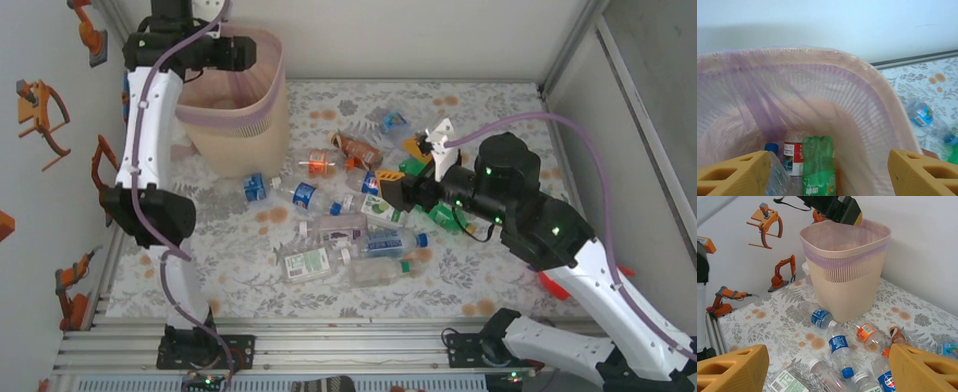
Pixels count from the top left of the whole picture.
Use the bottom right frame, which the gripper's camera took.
Sideways adjustment for the orange label located at x=868, y=332?
12 cm right.
If the hand keeps moving straight where it points, how far until the fingertips are level with the orange label located at x=868, y=332?
Looks like 32 cm.
